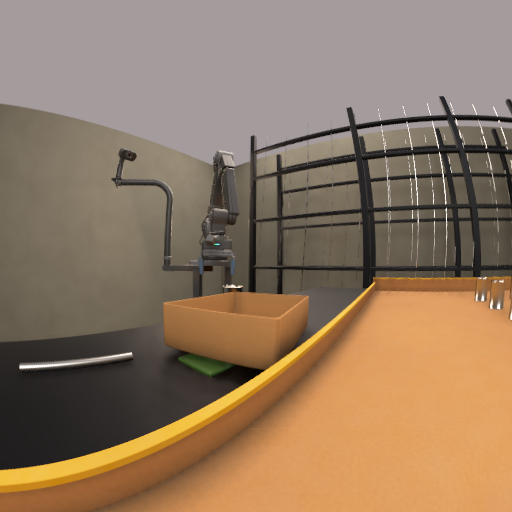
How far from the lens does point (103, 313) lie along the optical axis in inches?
85.08

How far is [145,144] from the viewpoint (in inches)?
101.71

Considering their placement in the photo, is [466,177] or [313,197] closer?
[466,177]

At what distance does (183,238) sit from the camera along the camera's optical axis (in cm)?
321.7

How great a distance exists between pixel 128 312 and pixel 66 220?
1394 mm

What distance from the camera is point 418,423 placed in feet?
0.470

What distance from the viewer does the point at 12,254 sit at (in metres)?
1.250

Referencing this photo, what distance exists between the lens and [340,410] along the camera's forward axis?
0.674 feet

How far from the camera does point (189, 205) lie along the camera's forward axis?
3.301m

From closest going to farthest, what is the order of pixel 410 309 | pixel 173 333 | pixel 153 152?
pixel 173 333
pixel 410 309
pixel 153 152

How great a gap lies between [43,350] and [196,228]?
3.272 meters

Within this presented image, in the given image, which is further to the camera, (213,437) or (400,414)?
(400,414)

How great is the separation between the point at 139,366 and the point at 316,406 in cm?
29.3

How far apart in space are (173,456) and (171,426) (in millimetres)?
28

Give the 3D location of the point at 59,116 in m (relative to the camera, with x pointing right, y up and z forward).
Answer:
(-2.383, 1.692, 1.485)

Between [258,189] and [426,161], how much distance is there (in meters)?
2.550

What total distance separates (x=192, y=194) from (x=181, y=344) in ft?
10.853

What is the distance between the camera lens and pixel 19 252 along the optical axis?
132.4cm

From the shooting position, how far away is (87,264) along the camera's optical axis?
6.654ft

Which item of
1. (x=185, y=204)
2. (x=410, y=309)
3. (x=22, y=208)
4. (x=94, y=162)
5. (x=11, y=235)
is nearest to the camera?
(x=410, y=309)

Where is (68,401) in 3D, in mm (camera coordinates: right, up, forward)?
(-243, -188, 163)

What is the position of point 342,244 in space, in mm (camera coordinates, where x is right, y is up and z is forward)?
(1102, 147, 2640)

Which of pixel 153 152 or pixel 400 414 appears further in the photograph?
pixel 153 152
